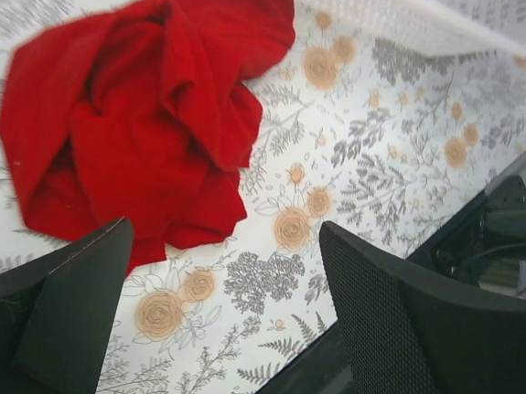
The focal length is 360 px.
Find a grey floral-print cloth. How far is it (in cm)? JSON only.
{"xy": [382, 136], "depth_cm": 40.6}
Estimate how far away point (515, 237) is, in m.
0.410
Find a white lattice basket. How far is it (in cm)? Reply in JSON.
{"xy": [441, 8], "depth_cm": 29.6}
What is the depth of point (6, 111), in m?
0.250
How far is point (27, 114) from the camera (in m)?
0.244
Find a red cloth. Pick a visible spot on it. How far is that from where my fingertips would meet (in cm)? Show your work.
Where the fingertips would meet: pixel (222, 228), depth ≈ 14.9 cm
Red cloth: pixel (130, 117), depth ≈ 22.6 cm
Forward = object depth − fingertip depth = 22.6 − 14.9 = 7.7 cm
Right of the fingertips ≈ -5.9 cm
Down from the fingertips ≈ -6.1 cm
Total distance = √(forward² + right² + down²) = √(7.7² + (-5.9)² + (-6.1)²) = 11.5 cm
